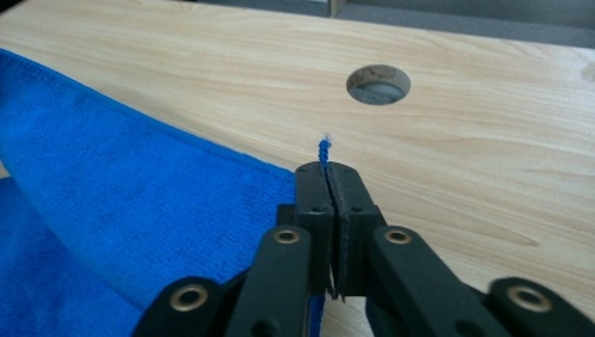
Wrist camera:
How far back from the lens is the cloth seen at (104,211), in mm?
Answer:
170
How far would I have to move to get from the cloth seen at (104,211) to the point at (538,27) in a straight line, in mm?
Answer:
1524
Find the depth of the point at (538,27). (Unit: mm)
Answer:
1150
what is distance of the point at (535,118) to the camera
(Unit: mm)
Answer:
201
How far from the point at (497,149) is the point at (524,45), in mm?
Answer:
117
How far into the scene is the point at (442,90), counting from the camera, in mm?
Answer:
228
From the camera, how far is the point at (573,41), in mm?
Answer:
1084
